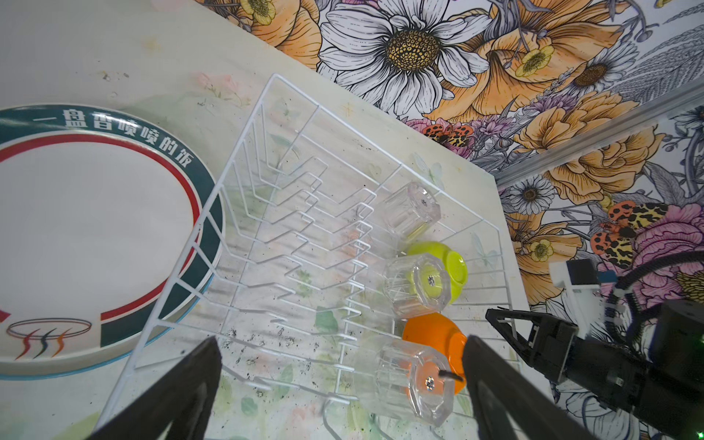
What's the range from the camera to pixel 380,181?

From the viewpoint of this photo, pixel 380,181 is 49.7 centimeters away.

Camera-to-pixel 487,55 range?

The distance between the camera and pixel 487,55 comes out to 49.2 centimeters.

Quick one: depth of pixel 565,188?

From the look of it, pixel 565,188 is 71.0 centimeters from the camera.

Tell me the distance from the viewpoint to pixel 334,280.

The camera sees pixel 334,280 at a depth of 36.7 centimeters.

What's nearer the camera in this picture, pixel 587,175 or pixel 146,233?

From the camera's viewpoint, the closer of pixel 587,175 and pixel 146,233 is pixel 146,233.

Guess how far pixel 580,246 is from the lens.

Looking through the camera, pixel 580,246 is about 65.6 centimeters away.

